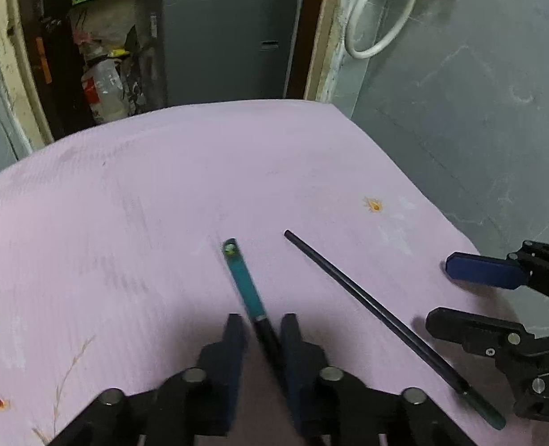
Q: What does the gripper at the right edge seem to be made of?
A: It seems to be made of hard black plastic with metal screws.
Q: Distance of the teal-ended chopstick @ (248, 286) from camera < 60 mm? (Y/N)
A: N
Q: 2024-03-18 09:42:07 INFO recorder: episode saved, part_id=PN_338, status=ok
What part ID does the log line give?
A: The part ID is PN_338.
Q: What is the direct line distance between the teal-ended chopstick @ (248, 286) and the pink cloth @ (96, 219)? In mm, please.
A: 99
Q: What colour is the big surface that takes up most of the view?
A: It is a pale pink or lilac colour.
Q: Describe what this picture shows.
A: Two thin, dark sticks lie on a pale surface, with black gripper parts at the bottom and right edges and a cluttered cabinet area behind.
